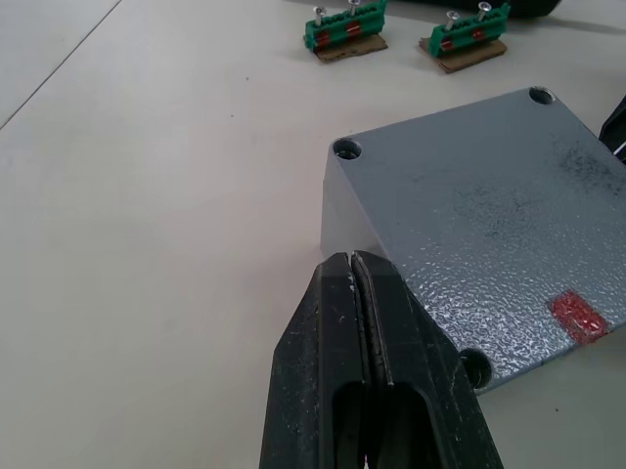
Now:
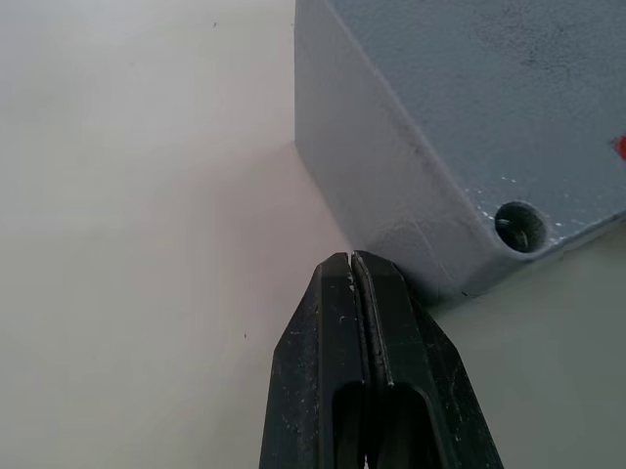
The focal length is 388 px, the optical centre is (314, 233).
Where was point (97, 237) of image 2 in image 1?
[163, 333]
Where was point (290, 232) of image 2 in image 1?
hidden
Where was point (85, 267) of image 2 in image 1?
[155, 359]
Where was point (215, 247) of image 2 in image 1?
[262, 342]
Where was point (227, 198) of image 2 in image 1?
[270, 297]
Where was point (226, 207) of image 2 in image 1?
[270, 305]
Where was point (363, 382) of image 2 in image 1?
on the gripper
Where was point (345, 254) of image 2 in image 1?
on the gripper
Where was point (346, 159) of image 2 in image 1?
hidden
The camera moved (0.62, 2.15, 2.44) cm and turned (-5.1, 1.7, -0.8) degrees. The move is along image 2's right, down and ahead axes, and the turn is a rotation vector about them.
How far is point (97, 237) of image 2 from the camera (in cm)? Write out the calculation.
Same point in image 1: (163, 333)
Lens distortion: small
With the camera's turn undone = (163, 333) rotated by (5.1, -1.7, 0.8) degrees = (151, 296)
Disparity in y = 296 - 237 = 59 px
Pixels from centre = 296 - 233 = 63 px
Depth = (focal length * move down - pixels from centre * move ahead) / disparity = (388 * 2.15 - 63 * 2.44) / 59 = (834.2 - 153.72) / 59 = 680.48 / 59 = 11.5 cm
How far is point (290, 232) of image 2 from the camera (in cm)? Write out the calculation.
Same point in image 1: hidden, so can't triangulate
Depth by eye: about 11.6 cm
